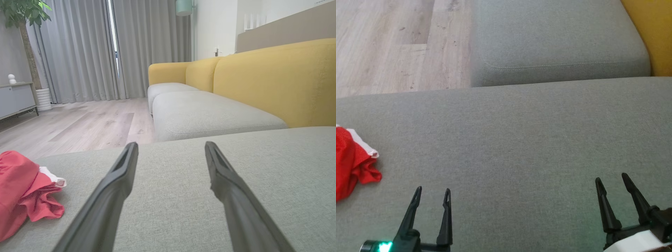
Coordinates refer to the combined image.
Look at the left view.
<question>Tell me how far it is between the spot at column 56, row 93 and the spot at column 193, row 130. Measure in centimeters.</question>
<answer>383.6</answer>
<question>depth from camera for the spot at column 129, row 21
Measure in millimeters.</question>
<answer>3385</answer>
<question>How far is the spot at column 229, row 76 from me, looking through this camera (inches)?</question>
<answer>54.2</answer>
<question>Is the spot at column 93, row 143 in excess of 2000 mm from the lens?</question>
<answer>No.</answer>
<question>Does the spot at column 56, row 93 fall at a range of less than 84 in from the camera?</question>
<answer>No.</answer>
